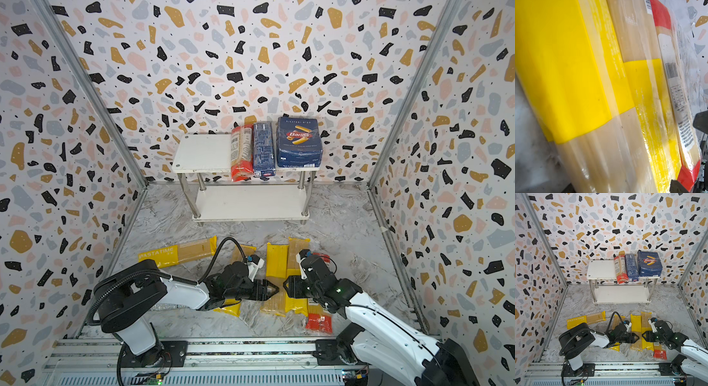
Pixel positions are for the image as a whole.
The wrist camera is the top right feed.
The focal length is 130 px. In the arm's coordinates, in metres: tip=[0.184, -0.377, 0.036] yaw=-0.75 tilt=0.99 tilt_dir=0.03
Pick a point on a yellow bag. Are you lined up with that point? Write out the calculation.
Yellow bag: at (561, 64)
Where the gripper would land if lowered straight down: (622, 191)
Gap right in the picture ≈ -0.049 m
Gap up in the picture ≈ 0.070 m
Picture right, in the arm's axes = (cos(yaw), sin(yaw)) = (cos(-0.75), sin(-0.75)) = (0.732, -0.682)
Picture up, in the arm's axes = (-sin(yaw), cos(yaw)) = (0.682, 0.732)
Move = gap right * picture right + gap up * picture up = -0.049 * (0.732, -0.682) + 0.070 * (0.682, 0.732) = (0.012, 0.085) m
Target = tip + move = (0.184, -0.377) + (0.012, 0.085) = (0.196, -0.292) m
Length of the move = sqrt(0.012^2 + 0.085^2) = 0.086 m
Lined up (within 0.02 m)? 0.086 >= 0.02, so no
